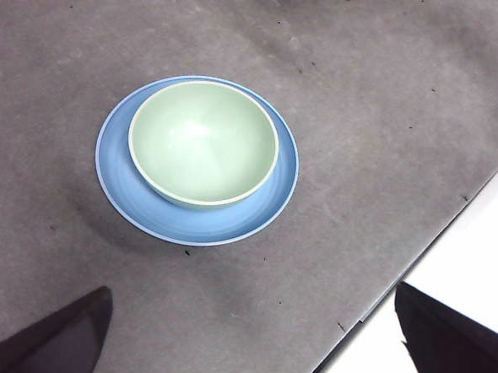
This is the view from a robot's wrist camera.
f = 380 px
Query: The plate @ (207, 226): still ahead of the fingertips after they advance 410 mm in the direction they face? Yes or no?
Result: no
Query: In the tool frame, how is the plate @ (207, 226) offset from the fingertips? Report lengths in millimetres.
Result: 47 mm left / 79 mm down / 232 mm forward
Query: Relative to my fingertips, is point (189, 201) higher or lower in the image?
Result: higher
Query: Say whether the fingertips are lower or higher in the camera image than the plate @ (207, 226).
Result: lower
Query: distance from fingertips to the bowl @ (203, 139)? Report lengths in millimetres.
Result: ~313 mm
